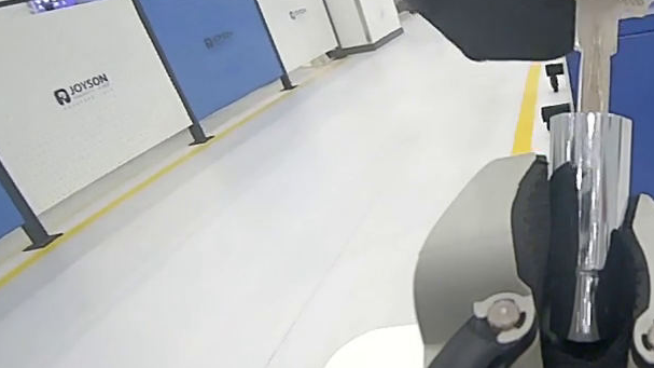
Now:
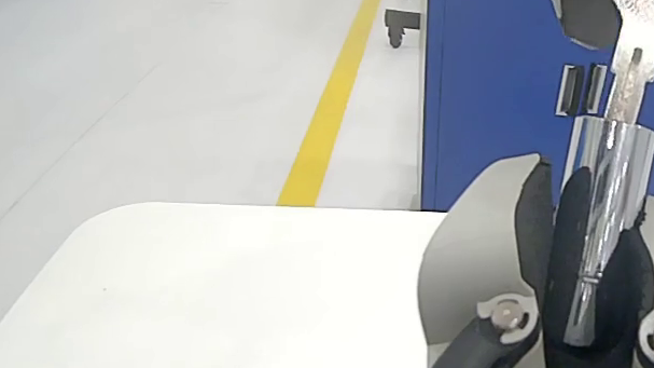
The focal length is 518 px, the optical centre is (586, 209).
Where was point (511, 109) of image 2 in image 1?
out of view
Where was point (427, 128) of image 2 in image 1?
hidden
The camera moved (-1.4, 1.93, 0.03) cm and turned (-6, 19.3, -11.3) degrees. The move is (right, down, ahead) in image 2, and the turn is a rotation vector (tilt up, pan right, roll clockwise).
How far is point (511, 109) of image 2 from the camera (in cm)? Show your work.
Same point in image 1: out of view, so can't triangulate
Estimated depth: about 106.0 cm
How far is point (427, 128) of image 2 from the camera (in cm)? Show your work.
Same point in image 1: hidden, so can't triangulate
Estimated depth: about 104.2 cm
